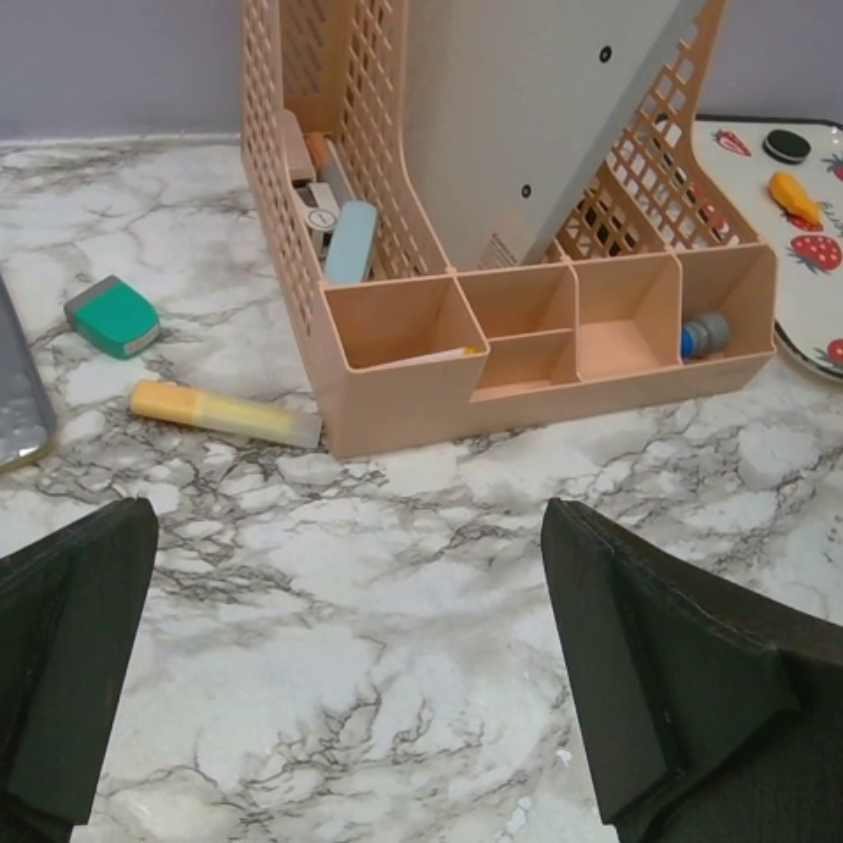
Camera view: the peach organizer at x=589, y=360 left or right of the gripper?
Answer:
Right
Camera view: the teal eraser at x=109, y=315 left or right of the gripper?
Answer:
Left
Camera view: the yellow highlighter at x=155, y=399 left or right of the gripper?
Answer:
Left
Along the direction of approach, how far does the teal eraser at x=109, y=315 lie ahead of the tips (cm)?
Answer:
26.7 cm
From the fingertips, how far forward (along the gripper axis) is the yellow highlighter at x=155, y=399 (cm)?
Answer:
20.4 cm
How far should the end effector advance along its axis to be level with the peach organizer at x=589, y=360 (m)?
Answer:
0.266 m
